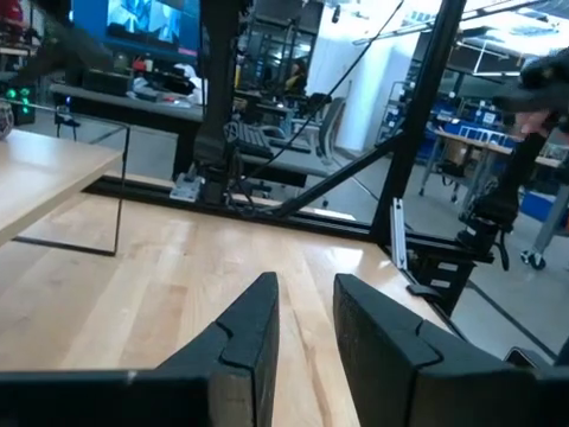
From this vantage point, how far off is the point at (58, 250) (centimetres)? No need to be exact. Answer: 50 centimetres
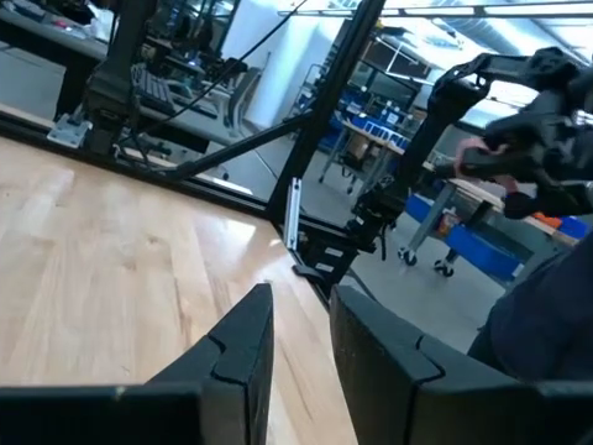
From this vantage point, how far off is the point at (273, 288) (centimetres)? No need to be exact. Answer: 58 centimetres
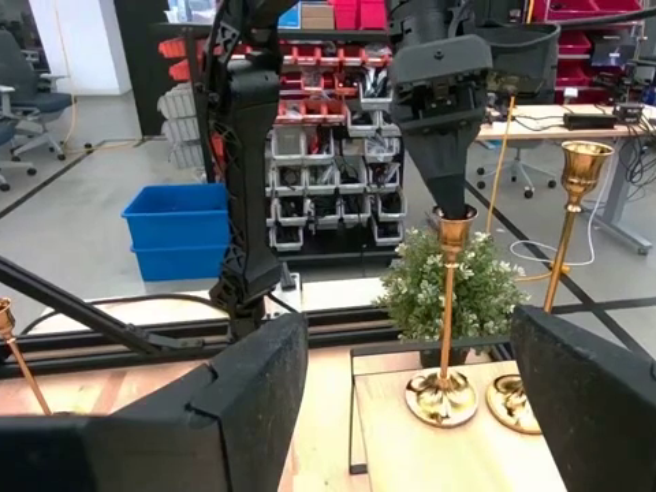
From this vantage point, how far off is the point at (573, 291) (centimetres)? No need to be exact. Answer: 224 centimetres
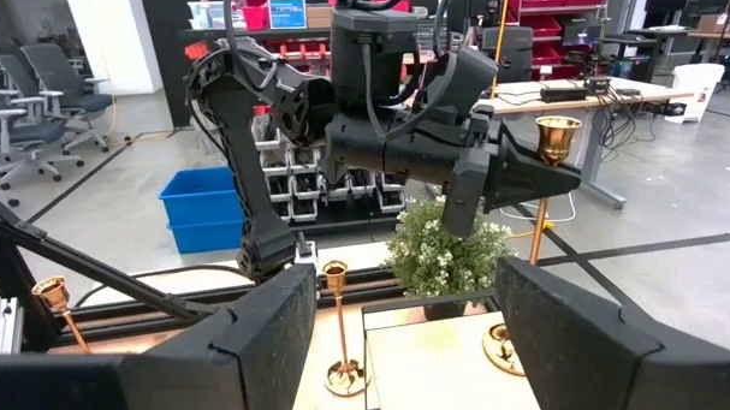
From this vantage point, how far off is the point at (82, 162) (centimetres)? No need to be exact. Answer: 384 centimetres
